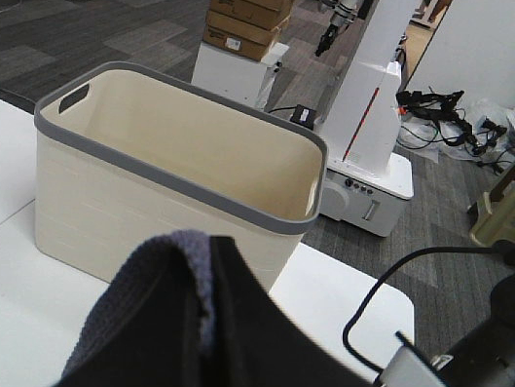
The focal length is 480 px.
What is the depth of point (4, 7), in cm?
351.6
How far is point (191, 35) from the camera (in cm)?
402.4
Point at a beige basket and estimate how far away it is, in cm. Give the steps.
Position in the image: (165, 197)
Endpoints: (36, 166), (323, 183)
Size in the image = sqrt((323 - 36)^2 + (183 - 166)^2) = 288 px
Physical size ≈ 35.9 cm
Distance = focal length * physical size / size in the image = 480 * 35.9 / 288 = 59.8 cm
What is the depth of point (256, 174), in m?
0.756
